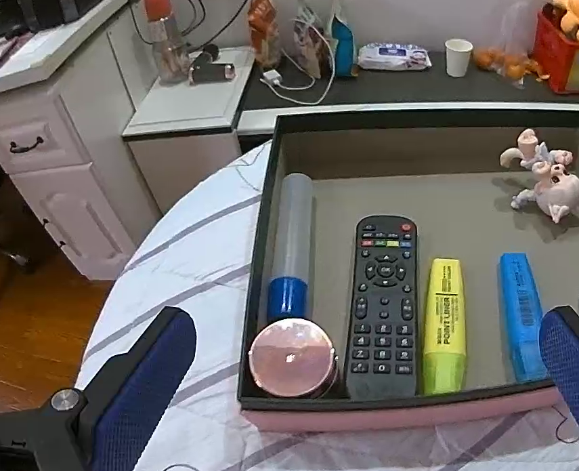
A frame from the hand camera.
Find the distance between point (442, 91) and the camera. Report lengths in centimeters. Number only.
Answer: 93.5
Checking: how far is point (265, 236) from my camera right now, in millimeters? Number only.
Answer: 273
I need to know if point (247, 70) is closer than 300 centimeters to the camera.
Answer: Yes.
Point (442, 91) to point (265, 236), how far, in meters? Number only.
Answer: 0.845
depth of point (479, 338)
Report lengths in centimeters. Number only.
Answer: 24.4
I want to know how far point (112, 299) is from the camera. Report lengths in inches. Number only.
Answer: 12.3
